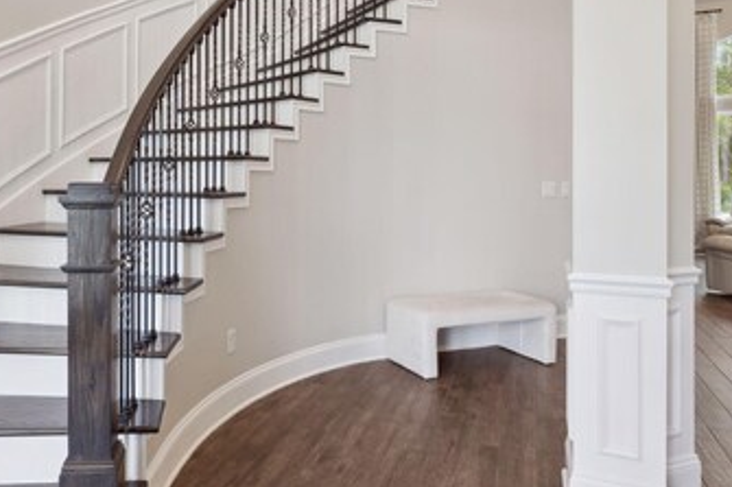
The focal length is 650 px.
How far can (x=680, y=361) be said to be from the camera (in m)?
2.68

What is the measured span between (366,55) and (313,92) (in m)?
0.48

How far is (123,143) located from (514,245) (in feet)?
11.5

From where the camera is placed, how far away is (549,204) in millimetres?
5190

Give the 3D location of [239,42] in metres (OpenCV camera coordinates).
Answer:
(-0.75, -1.18, 3.66)

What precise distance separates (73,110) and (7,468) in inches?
85.4

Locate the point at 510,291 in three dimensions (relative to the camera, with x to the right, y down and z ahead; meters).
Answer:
(1.00, 0.33, 4.99)

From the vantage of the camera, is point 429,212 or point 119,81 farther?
point 429,212

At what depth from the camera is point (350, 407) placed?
355 centimetres

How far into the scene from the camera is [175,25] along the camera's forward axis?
13.6 feet

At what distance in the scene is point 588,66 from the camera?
251cm

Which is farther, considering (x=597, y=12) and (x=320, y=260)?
(x=320, y=260)

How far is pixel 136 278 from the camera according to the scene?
2321mm

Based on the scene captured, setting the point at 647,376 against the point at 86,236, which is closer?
the point at 86,236

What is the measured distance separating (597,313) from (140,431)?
5.46ft

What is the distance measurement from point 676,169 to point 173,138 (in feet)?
6.66

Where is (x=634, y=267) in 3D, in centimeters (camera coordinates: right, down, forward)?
(91, 7, 248)

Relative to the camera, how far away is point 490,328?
4924 millimetres

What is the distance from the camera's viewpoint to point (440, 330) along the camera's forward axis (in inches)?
186

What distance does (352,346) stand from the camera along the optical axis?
428 centimetres

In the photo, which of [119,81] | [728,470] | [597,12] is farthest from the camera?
[119,81]

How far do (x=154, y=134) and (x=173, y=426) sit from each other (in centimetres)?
121

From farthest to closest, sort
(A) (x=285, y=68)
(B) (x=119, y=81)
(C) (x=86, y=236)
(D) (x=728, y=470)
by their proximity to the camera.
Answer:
(A) (x=285, y=68), (B) (x=119, y=81), (D) (x=728, y=470), (C) (x=86, y=236)
